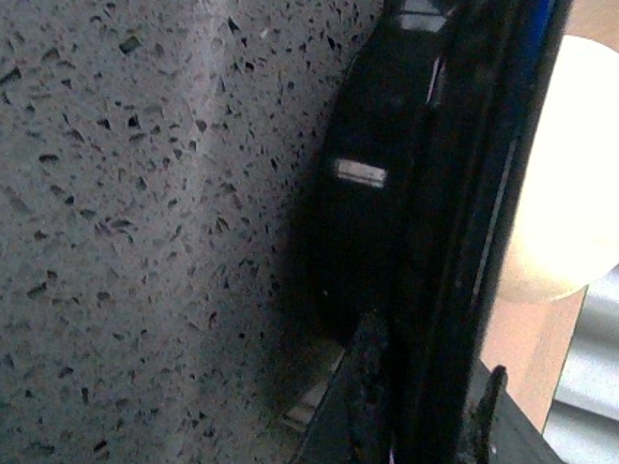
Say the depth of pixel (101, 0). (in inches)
Its depth is about 3.2 in.

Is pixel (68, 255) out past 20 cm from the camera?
no

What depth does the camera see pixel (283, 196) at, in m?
Looks like 0.129 m.

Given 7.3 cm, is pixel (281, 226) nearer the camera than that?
no

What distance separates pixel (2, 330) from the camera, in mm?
80 mm, roughly.

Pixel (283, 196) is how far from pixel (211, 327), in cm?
3.2 cm

